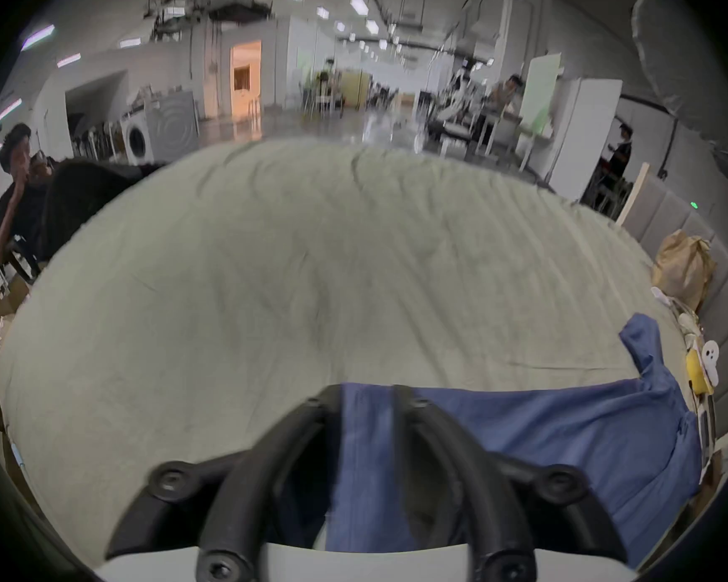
Do you think pixel (365,124) or pixel (207,211) is closer to the camera?

Pixel (207,211).

how far away is pixel (439,144) from the camera in this shot
Use meters.

Approx. 3.06 m.

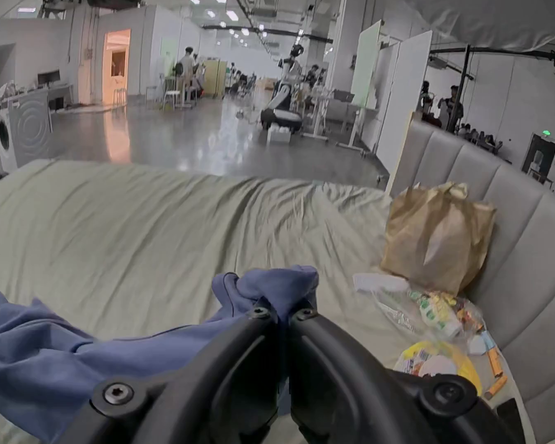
Do you think pixel (116,52) or pixel (406,46) is closer to the camera?

Pixel (406,46).

how far away is pixel (347,38) from the camera in this shot
Use meters.

Approx. 4.09 m.

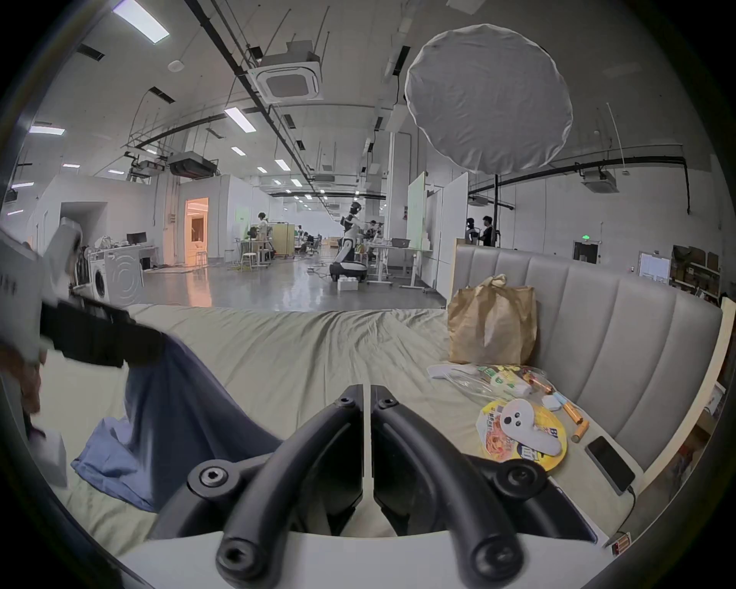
Do you think pixel (413,282) or pixel (248,296) is closer to the camera?

Pixel (248,296).

how far away is pixel (439,477) from the camera in this shot
Use meters.

Approx. 0.04 m.

